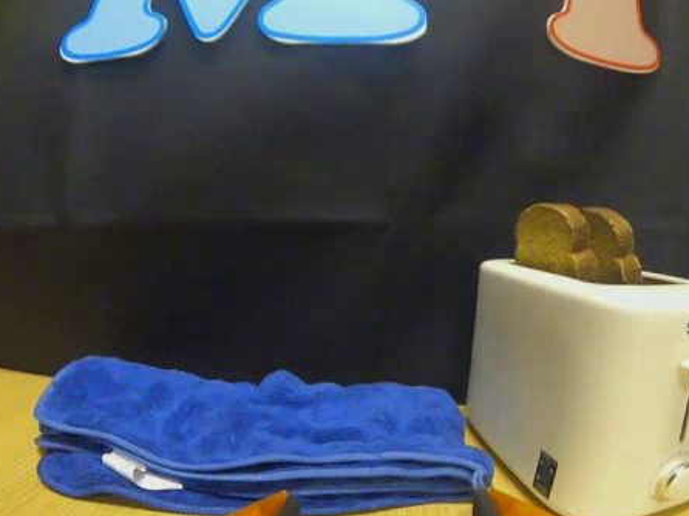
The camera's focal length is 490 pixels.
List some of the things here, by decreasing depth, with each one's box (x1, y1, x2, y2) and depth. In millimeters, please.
brown bread slice: [581, 207, 643, 284]; 315 mm
blue towel: [36, 357, 493, 516]; 294 mm

